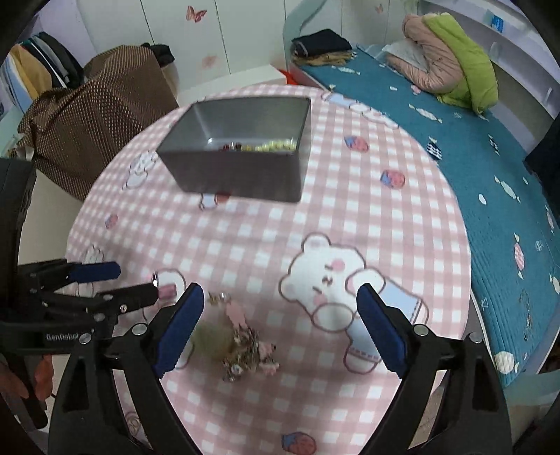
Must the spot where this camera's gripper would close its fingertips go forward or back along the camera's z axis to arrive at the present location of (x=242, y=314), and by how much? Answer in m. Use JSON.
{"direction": "forward", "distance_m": 0.037}

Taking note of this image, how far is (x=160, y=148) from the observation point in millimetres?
185

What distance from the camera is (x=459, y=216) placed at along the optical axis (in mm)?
183

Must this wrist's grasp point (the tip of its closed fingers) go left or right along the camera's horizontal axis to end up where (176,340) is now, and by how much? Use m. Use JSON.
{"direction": "left", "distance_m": 0.045}

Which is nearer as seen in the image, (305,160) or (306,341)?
(306,341)

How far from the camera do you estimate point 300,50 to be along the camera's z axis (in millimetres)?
891

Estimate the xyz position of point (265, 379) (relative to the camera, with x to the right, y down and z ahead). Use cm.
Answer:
(-1.1, 12.1, 14.1)

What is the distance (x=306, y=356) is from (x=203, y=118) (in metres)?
0.28

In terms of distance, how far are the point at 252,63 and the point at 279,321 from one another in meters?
1.45

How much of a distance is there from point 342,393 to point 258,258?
0.14 meters

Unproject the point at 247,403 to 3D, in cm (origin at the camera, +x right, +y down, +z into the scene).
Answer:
(-2.5, 14.3, 13.1)

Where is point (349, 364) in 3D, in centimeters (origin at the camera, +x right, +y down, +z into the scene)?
(5.5, 10.7, 14.0)

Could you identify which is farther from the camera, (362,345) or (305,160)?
(305,160)

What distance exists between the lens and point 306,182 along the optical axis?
0.22m

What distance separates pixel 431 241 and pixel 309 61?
1.20 metres

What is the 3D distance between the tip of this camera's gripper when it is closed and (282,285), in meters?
0.05

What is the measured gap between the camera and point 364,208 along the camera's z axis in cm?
20.2

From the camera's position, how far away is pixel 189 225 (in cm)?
21.4

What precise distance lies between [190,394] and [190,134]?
0.28m

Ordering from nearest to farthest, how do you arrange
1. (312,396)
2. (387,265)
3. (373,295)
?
(373,295), (312,396), (387,265)

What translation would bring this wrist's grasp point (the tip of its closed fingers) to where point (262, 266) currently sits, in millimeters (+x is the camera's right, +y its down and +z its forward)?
(-16, -2, 57)

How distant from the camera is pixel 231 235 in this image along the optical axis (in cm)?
20.4

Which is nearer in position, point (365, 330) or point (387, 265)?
point (365, 330)

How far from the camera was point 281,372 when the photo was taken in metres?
0.14

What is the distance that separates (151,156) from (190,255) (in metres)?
0.20

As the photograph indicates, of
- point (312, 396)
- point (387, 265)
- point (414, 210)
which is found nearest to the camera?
point (312, 396)

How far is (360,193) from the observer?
211mm
